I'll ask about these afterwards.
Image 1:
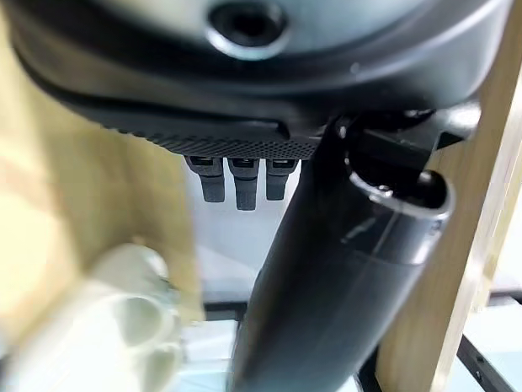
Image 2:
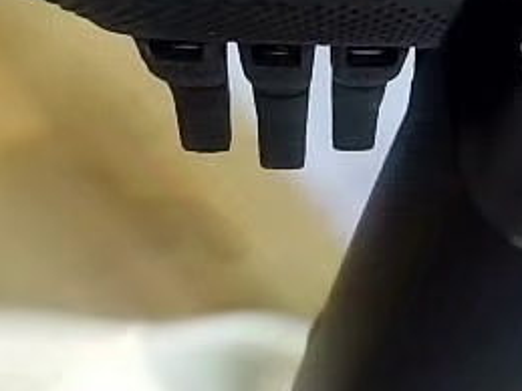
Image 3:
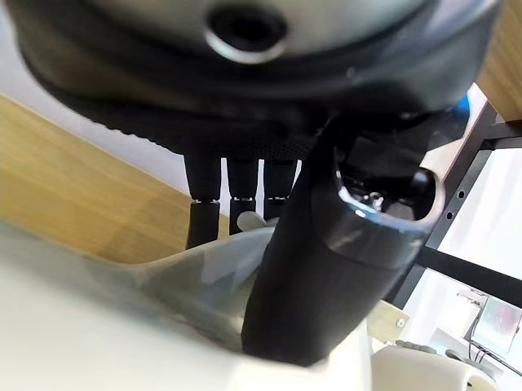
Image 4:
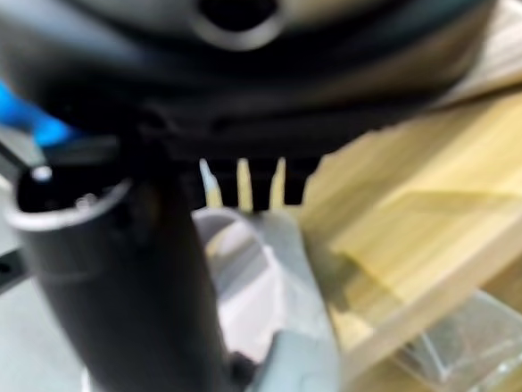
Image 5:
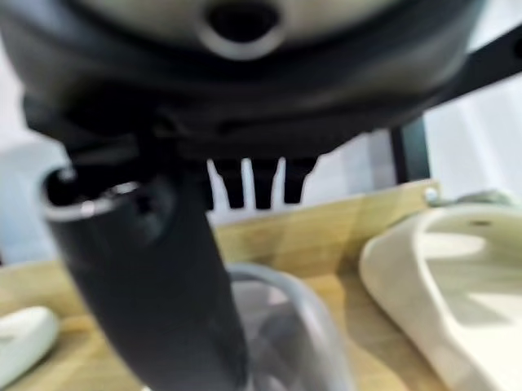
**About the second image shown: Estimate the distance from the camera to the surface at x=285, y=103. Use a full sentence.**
The camera is separated from the surface at x=285, y=103 by 164 millimeters.

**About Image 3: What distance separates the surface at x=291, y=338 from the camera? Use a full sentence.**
In camera coordinates, the surface at x=291, y=338 has a depth of 69 millimeters.

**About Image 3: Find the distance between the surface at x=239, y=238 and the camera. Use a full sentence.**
In camera coordinates, the surface at x=239, y=238 has a depth of 103 millimeters.

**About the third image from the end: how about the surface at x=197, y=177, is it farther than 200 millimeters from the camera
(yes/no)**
no

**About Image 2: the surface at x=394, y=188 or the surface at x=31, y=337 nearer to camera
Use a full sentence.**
Looking at the surface at x=394, y=188 and the surface at x=31, y=337, what sits nearer the lens is the surface at x=394, y=188.

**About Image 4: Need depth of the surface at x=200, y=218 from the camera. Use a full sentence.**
From where the picture was taken, the surface at x=200, y=218 is about 157 millimeters away.

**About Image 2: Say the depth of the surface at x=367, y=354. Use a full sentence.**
The surface at x=367, y=354 is at a depth of 65 millimeters.

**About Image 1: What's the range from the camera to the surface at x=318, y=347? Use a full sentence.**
The surface at x=318, y=347 sits 58 millimeters from the camera.

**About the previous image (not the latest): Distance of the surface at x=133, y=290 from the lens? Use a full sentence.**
From where the picture was taken, the surface at x=133, y=290 is about 57 millimeters away.

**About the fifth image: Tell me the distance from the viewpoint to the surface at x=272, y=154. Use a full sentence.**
The surface at x=272, y=154 appears at a camera distance of 69 millimeters.

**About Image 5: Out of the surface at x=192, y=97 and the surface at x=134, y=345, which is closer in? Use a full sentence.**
When the surface at x=192, y=97 and the surface at x=134, y=345 are compared by distance to the camera, the closer is the surface at x=192, y=97.

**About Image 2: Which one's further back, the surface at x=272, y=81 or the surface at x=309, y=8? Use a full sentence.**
Of the pair the surface at x=272, y=81 and the surface at x=309, y=8, the one farther out is the surface at x=272, y=81.

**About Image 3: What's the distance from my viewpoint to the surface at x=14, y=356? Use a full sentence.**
Seen from the camera, the surface at x=14, y=356 lies at a depth of 84 millimeters.

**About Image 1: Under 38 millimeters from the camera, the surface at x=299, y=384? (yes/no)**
no

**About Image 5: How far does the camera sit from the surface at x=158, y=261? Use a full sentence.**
Relative to the camera, the surface at x=158, y=261 sits at a depth of 62 millimeters.

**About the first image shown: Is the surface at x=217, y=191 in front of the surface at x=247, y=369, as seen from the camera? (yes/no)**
no

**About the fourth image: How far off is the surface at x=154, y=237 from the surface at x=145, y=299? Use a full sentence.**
The distance separating the surface at x=145, y=299 and the surface at x=154, y=237 is roughly 14 millimeters.

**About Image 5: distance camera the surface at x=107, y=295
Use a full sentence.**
The range from the camera to the surface at x=107, y=295 is 61 millimeters.

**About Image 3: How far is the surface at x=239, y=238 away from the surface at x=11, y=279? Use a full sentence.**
Going straight from the surface at x=239, y=238 to the surface at x=11, y=279 covers 117 millimeters.

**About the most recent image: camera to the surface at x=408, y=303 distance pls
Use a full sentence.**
The surface at x=408, y=303 sits 131 millimeters from the camera.

